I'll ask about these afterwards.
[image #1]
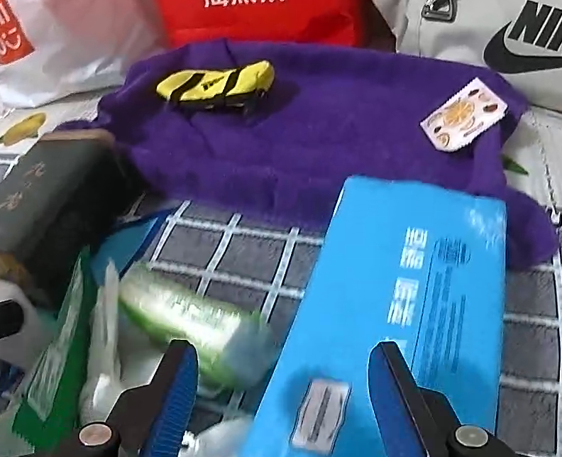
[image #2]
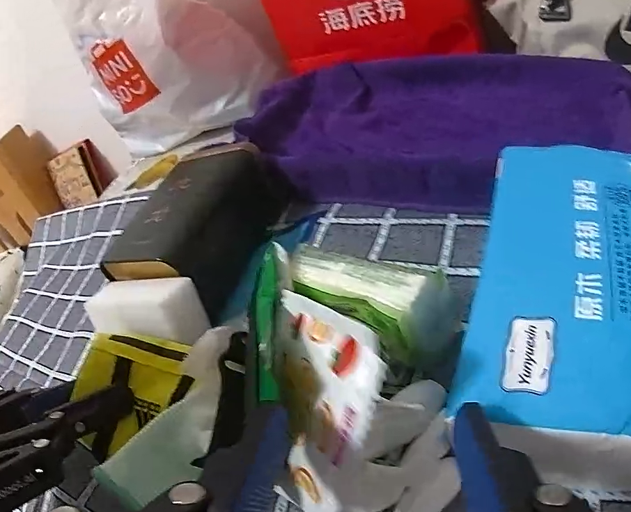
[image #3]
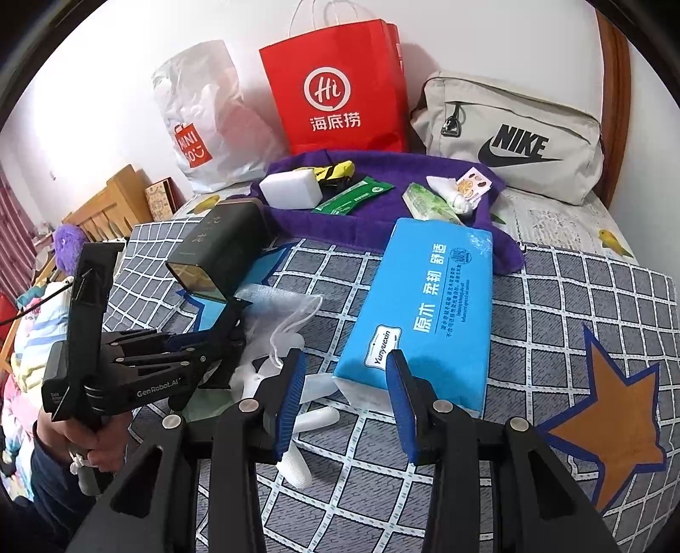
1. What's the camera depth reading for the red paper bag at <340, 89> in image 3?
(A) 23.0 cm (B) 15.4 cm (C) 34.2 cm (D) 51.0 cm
C
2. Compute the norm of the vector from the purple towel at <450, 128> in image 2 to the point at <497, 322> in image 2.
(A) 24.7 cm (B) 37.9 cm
A
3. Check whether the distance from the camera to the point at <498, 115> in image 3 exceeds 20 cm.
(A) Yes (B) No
A
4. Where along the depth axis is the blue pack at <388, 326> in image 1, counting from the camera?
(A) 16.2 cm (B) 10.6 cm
A
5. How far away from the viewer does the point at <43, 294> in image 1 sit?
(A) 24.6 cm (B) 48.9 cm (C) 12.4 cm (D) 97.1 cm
A
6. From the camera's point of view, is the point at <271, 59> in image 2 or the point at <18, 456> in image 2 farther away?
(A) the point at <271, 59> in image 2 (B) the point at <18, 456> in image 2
A
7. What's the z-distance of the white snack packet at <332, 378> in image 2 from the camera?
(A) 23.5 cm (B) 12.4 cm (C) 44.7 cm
B
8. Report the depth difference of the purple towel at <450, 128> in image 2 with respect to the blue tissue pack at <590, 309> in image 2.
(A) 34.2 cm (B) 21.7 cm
B
